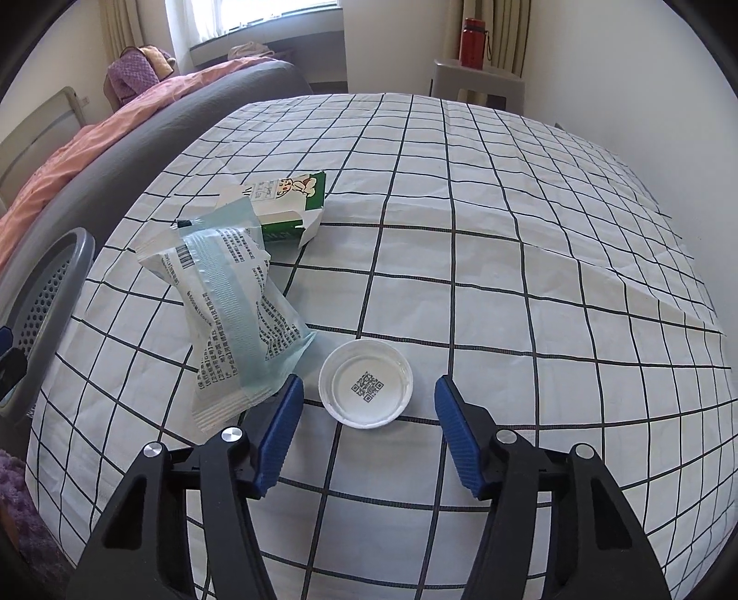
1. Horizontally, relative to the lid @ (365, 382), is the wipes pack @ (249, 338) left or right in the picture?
left
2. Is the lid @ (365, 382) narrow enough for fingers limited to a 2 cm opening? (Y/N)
N.
